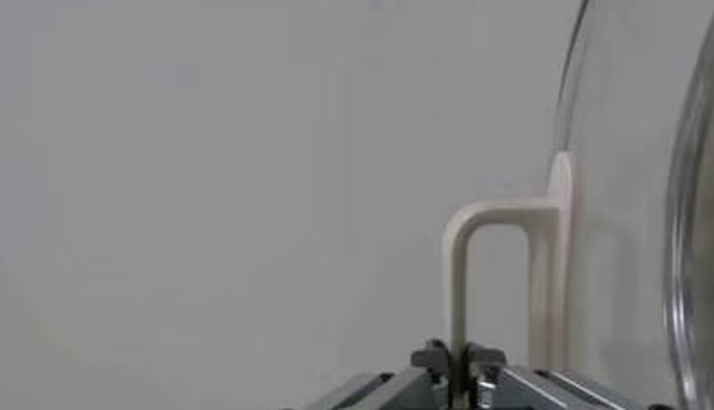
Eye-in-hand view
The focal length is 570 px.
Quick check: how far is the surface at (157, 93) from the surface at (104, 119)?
Around 5.9 cm.
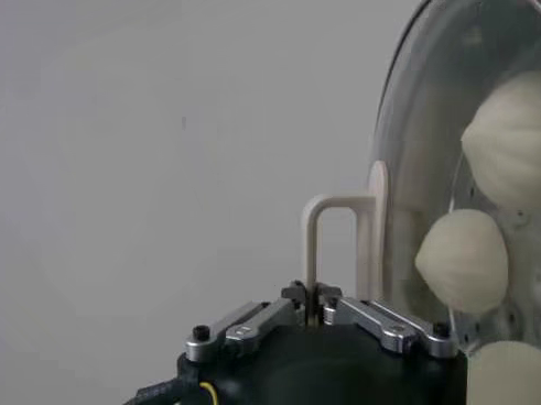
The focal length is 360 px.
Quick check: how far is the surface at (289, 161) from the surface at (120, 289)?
Around 29.8 cm.
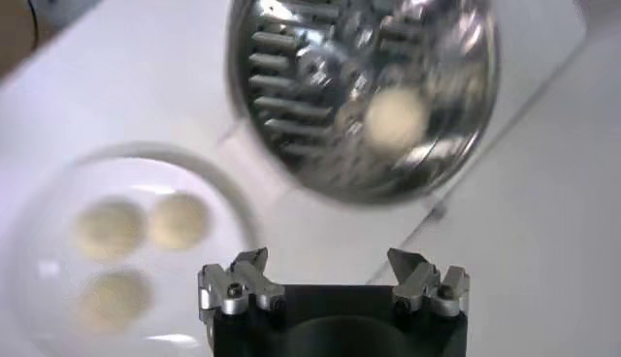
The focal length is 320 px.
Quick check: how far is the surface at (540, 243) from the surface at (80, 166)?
Around 63.3 cm.
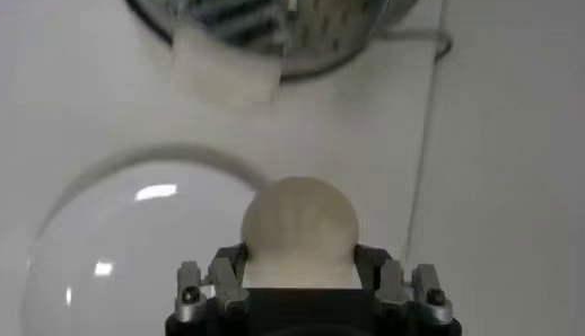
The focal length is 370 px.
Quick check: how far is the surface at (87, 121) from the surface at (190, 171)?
Around 13.5 cm.
